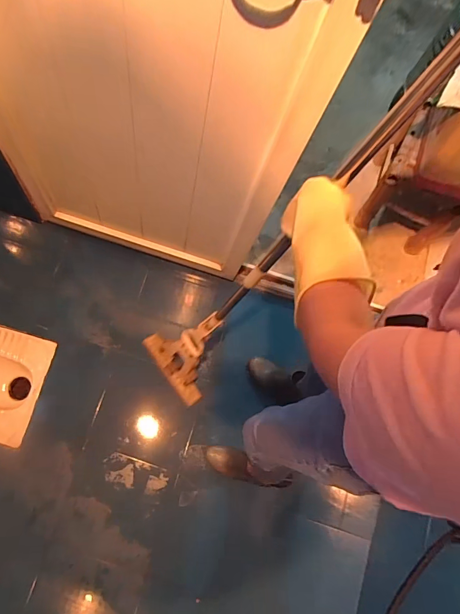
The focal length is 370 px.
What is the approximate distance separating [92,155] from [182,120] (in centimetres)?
29.1

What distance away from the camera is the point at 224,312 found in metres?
0.897

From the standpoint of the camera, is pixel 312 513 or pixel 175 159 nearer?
pixel 175 159

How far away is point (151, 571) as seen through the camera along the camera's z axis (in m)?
1.036

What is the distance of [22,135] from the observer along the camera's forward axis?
1.032 m

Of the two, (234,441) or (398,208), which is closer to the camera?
(234,441)

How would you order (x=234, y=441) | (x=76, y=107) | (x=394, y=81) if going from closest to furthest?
(x=76, y=107) < (x=234, y=441) < (x=394, y=81)

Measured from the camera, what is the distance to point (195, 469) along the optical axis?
45.27 inches

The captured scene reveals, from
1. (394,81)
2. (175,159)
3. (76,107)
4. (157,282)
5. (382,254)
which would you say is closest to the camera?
(76,107)

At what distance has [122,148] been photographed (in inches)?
40.64

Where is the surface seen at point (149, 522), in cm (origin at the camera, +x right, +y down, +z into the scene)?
(-26.4, 70.2, 108.3)

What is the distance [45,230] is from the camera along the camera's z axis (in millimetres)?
1516

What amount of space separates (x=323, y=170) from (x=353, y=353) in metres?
1.600

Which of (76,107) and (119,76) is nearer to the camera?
(119,76)

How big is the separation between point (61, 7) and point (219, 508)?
1.315 metres

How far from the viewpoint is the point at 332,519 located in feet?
3.926

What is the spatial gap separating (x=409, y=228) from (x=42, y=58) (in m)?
1.377

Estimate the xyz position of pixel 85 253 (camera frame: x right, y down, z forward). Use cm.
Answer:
(-59.1, -19.9, 142.7)

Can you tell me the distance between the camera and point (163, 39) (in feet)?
2.466

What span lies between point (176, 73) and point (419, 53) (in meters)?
1.363

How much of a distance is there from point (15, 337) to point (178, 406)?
2.137 feet

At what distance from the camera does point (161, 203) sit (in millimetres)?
1202

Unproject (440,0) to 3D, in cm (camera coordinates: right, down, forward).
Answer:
(95.7, -143.8, 222.0)
